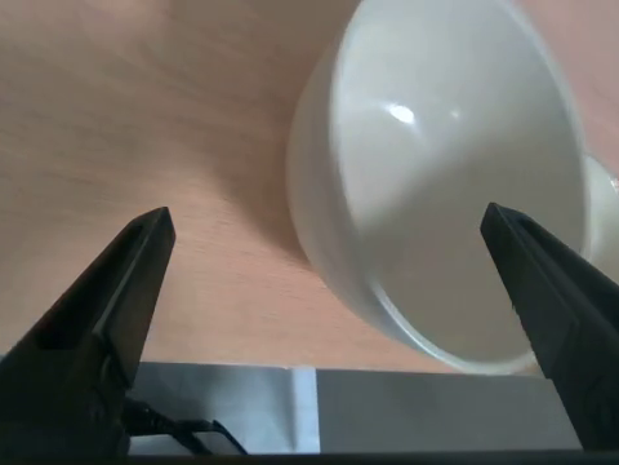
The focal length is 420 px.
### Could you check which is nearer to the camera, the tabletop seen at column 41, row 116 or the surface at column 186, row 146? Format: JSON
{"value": "tabletop seen at column 41, row 116"}

